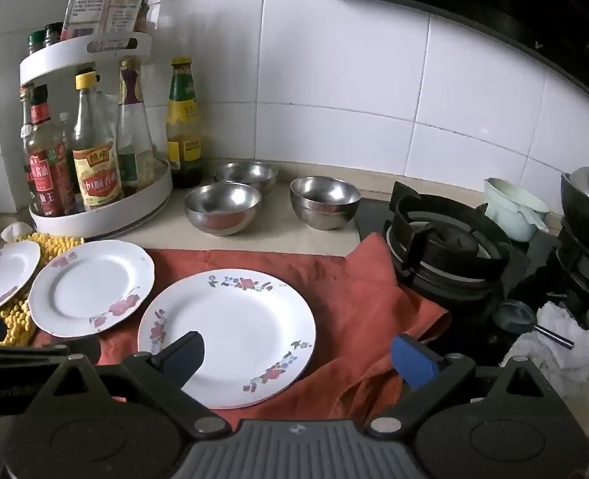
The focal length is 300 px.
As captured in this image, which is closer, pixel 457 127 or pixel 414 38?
pixel 414 38

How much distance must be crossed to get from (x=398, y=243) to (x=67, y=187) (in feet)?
1.671

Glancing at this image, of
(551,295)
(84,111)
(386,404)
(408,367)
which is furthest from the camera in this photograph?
(551,295)

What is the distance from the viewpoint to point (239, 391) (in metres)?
0.215

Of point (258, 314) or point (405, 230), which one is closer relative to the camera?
point (258, 314)

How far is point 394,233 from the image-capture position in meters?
0.415

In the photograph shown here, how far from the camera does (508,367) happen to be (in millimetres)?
67

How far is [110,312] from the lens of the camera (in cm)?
27.0

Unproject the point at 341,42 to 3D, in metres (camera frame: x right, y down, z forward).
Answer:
(0.087, -0.379, 0.481)

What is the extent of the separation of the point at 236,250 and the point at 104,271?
17.9 cm

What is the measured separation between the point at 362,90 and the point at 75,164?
0.527m

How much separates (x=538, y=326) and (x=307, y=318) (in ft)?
0.919

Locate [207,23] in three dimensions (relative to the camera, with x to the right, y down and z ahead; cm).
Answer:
(-17.1, -43.3, 46.8)

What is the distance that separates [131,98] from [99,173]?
0.393 ft

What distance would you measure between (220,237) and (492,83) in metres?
0.627

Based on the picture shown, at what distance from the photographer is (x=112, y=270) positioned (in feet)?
1.088

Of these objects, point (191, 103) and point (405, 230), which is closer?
point (405, 230)

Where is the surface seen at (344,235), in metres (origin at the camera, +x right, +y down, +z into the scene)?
(0.075, -0.007, 0.456)

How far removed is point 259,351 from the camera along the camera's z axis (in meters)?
0.258

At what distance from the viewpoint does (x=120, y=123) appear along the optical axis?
376mm

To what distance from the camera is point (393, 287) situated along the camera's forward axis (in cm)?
30.3

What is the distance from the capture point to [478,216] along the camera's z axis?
0.448 metres

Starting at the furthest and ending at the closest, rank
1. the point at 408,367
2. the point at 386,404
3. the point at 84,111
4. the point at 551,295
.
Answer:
the point at 551,295 → the point at 84,111 → the point at 386,404 → the point at 408,367
